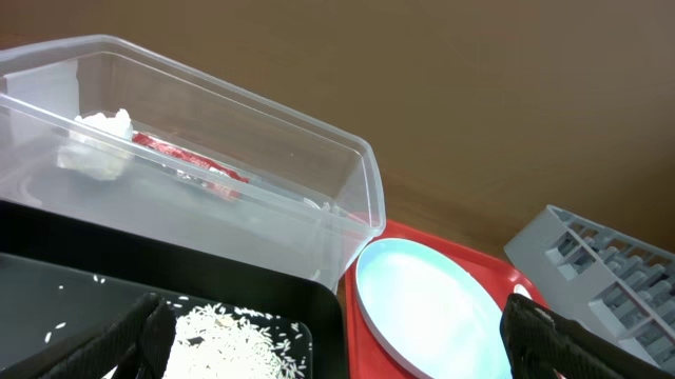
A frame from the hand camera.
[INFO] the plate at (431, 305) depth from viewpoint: 37.9 centimeters
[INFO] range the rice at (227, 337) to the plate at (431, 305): 22.6 centimeters
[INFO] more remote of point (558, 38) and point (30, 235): point (558, 38)
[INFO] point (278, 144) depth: 41.1 centimeters
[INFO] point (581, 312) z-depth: 42.9 centimeters
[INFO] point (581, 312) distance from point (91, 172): 54.6 centimeters
